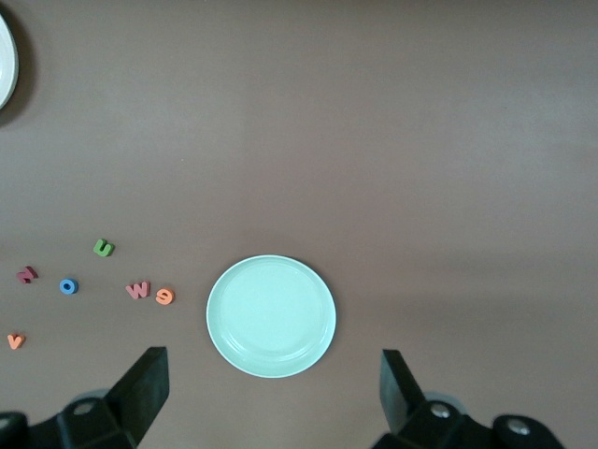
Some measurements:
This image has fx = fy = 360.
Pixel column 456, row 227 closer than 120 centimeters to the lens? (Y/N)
Y
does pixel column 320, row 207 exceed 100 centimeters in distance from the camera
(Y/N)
N
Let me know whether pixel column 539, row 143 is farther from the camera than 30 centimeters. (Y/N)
Y
